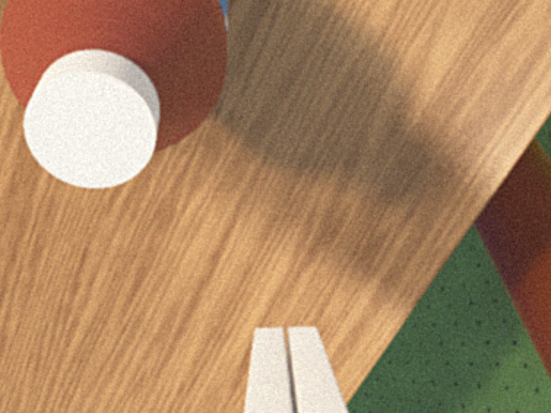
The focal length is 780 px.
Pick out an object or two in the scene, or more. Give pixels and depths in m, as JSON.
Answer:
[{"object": "bottle", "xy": [119, 31], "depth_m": 0.188}]

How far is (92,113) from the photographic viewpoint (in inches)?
6.90

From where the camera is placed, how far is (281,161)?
14.08 inches

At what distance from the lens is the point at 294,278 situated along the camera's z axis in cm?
39.4

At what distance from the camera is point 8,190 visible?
358 mm

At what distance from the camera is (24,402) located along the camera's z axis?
0.43 m

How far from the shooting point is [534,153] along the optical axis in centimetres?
71.0

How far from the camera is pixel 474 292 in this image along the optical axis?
96.5 cm

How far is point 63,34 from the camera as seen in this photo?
18.9 centimetres
